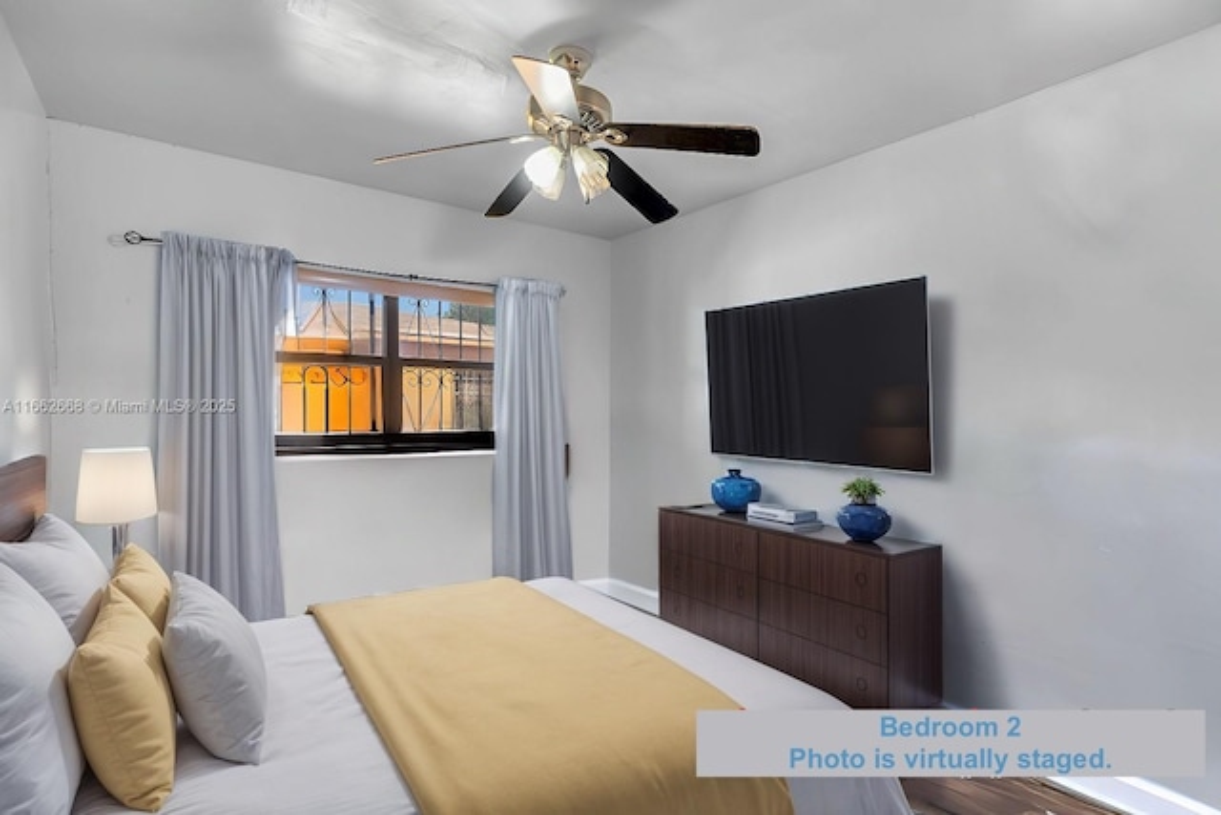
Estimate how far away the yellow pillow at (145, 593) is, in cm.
178.8
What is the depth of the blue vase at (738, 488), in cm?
343.2
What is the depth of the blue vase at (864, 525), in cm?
277.0
